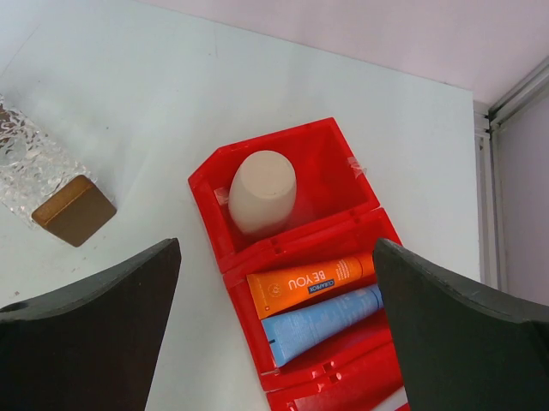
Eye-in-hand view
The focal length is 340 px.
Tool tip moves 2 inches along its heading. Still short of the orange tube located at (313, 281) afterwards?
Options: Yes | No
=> Yes
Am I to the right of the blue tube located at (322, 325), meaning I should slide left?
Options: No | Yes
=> No
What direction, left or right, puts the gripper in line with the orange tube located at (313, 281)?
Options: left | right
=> right
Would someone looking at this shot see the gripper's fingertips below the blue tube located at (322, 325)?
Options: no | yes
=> no
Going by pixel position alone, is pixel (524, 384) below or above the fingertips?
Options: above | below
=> below
